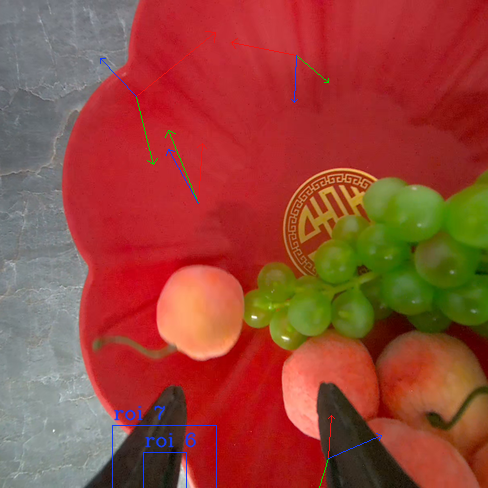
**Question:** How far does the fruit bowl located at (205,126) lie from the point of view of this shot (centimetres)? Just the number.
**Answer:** 14.7

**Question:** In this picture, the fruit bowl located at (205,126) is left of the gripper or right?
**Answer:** left

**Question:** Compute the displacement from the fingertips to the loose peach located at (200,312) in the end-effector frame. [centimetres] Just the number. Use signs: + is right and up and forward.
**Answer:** -2.0, 0.7, 3.5

